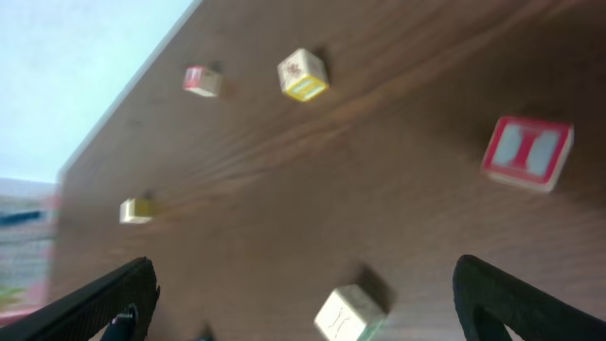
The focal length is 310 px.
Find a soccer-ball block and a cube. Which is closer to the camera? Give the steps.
Soccer-ball block: at (135, 207), depth ≈ 45.8 cm
Cube: at (203, 80), depth ≈ 39.2 cm
Comparison: 39.2 < 45.8
Closer to the camera: cube
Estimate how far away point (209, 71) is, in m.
0.40
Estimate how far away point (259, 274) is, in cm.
29.7
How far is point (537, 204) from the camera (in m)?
0.17
